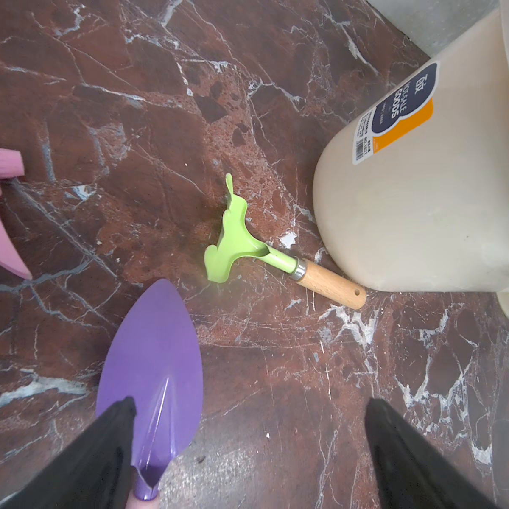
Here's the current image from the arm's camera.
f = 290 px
Query: To tow the purple trowel toward the nearer side edge of the picture, do you pull it right?
[A] yes [B] no
Result: B
Query: One statement says the bucket at (451, 200) is right of the image centre; another says it is left. Which should be accepted, the second or the first?
[A] the second [B] the first
Result: B
